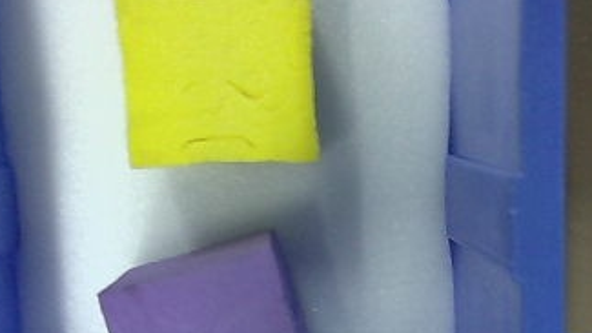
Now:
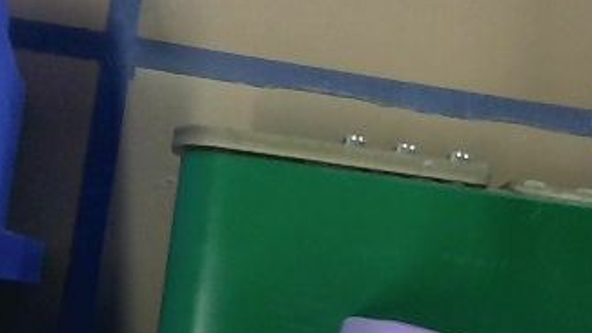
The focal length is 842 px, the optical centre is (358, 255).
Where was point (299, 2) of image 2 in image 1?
out of view
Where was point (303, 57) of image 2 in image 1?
out of view
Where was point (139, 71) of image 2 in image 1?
out of view
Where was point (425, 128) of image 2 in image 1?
out of view
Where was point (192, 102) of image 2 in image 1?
out of view
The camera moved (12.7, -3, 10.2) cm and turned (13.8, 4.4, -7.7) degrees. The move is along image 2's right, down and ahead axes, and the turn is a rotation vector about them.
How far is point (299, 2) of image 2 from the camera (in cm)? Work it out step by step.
Same point in image 1: out of view, so can't triangulate
Estimated depth ≈ 28.1 cm
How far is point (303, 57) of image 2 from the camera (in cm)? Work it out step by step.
Same point in image 1: out of view, so can't triangulate
Estimated depth ≈ 28.0 cm
